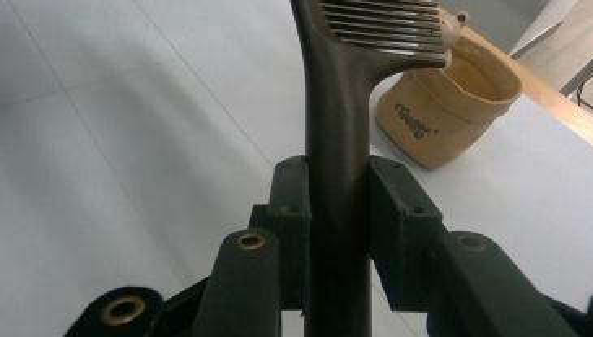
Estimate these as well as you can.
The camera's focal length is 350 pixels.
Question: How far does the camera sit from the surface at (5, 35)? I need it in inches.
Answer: approx. 10.9 in

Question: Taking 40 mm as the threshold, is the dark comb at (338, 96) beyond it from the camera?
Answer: yep

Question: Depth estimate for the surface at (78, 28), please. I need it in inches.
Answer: approx. 11.8 in

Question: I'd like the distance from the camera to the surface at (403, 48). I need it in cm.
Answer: approx. 9.0 cm

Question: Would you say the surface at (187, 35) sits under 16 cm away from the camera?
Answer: nope

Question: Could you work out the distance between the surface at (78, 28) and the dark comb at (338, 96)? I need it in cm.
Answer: approx. 30.6 cm

